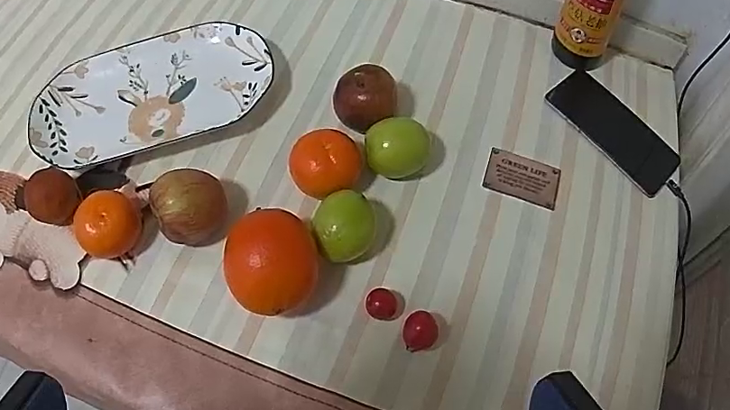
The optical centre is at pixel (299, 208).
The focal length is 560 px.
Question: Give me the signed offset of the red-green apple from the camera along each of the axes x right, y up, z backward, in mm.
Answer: (-90, 9, -460)

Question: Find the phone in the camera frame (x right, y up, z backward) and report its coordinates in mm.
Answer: (334, 91, -515)

